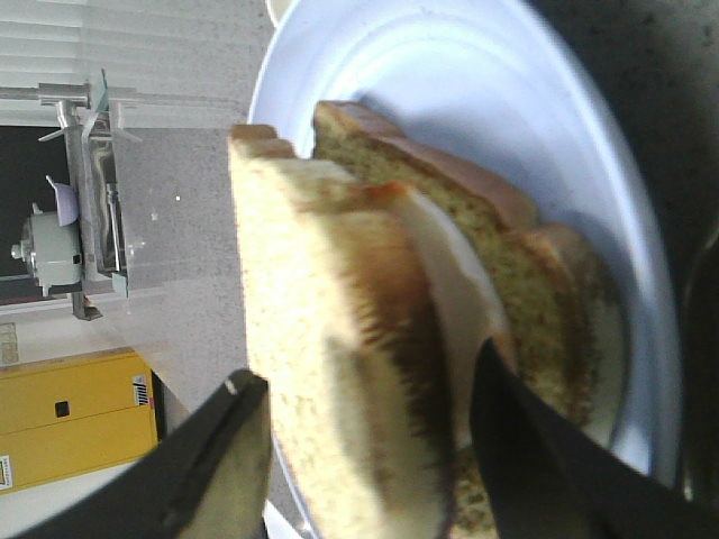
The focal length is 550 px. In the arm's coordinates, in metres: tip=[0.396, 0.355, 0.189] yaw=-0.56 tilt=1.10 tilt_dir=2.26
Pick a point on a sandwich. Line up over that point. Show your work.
Sandwich: pixel (393, 255)
Going straight down, the gripper lands at: (385, 405)
Gap right in the picture: about -0.007 m
Gap up in the picture: about 0.031 m
Picture right, in the arm's axes = (cos(yaw), sin(yaw)) = (cos(-0.56), sin(-0.56)) = (0.847, -0.531)
Picture up, in the arm's axes = (-sin(yaw), cos(yaw)) = (0.531, 0.847)
Move = gap right * picture right + gap up * picture up = -0.007 * (0.847, -0.531) + 0.031 * (0.531, 0.847) = (0.011, 0.030) m
Goal = tip + move = (0.396, 0.355) + (0.011, 0.030) = (0.407, 0.385) m
Length of the move = sqrt(0.011^2 + 0.030^2) = 0.032 m
Already lined up (within 0.02 m)? 0.032 >= 0.02, so no
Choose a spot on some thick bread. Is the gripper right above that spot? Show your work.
Thick bread: pixel (345, 345)
Going straight down, the gripper lands at: (385, 405)
Gap right in the picture: about -0.007 m
Gap up in the picture: about 0.012 m
Picture right, in the arm's axes = (cos(yaw), sin(yaw)) = (cos(-0.56), sin(-0.56)) = (0.847, -0.531)
Picture up, in the arm's axes = (-sin(yaw), cos(yaw)) = (0.531, 0.847)
Move = gap right * picture right + gap up * picture up = -0.007 * (0.847, -0.531) + 0.012 * (0.531, 0.847) = (0.000, 0.014) m
Goal = tip + move = (0.396, 0.355) + (0.000, 0.014) = (0.396, 0.369) m
Length of the move = sqrt(0.000^2 + 0.014^2) = 0.014 m
Lined up (within 0.02 m)? 0.014 < 0.02, so yes
